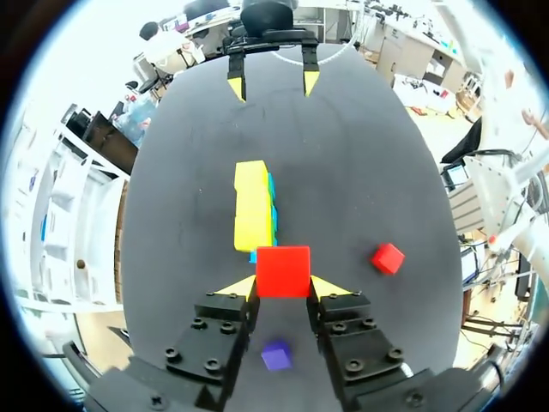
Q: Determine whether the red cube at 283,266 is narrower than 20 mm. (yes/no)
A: No.
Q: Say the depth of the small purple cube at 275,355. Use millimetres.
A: About 174 mm.
